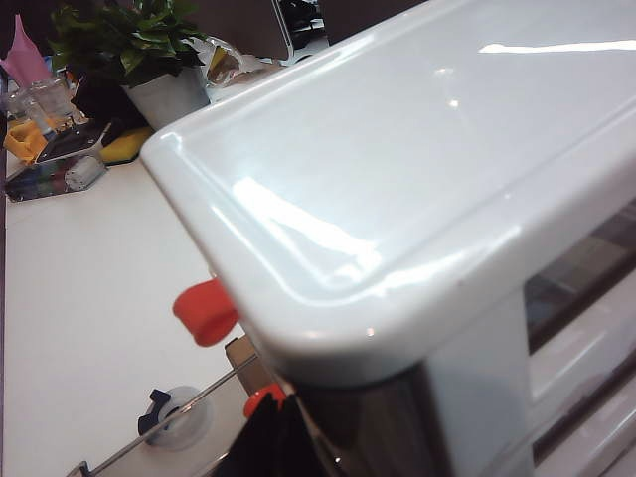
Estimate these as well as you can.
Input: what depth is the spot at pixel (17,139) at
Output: About 1.158 metres from the camera.
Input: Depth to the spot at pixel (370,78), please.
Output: Close to 0.144 metres.
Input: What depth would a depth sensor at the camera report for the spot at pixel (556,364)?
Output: 0.097 metres, roughly.
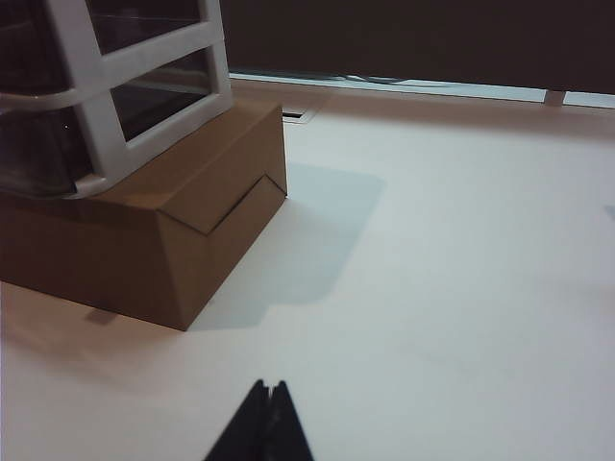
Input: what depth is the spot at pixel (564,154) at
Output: About 0.468 metres from the camera.
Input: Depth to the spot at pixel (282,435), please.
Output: Close to 0.080 metres.
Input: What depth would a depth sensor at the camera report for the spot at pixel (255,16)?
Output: 0.629 metres, roughly.
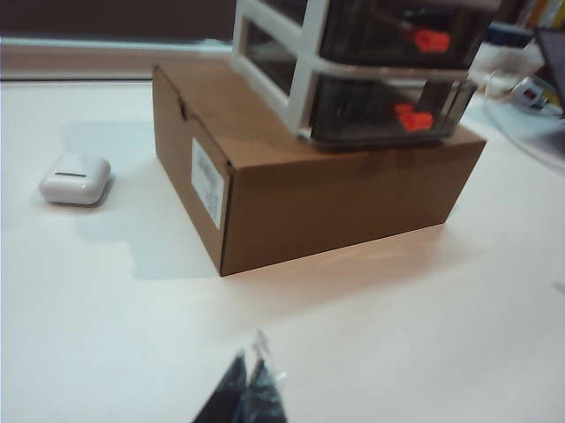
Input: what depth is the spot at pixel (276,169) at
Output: About 0.247 metres from the camera.
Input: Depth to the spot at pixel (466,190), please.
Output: Close to 0.456 metres.
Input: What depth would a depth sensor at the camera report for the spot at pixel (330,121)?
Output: 0.256 metres, roughly.
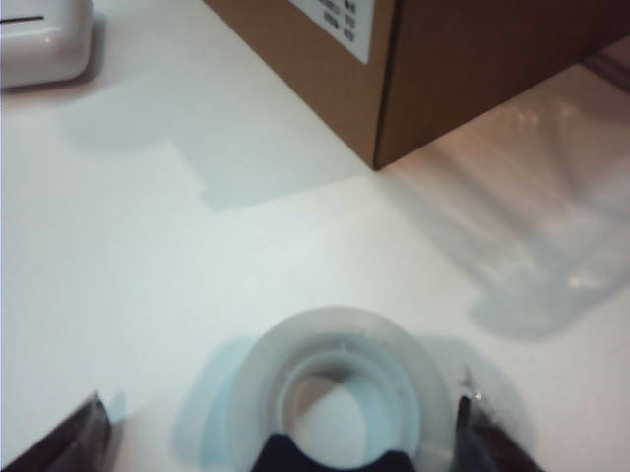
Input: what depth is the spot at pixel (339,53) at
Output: About 0.134 metres from the camera.
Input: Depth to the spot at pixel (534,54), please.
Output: Close to 0.162 metres.
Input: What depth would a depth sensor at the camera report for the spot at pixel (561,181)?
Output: 0.154 metres, roughly.
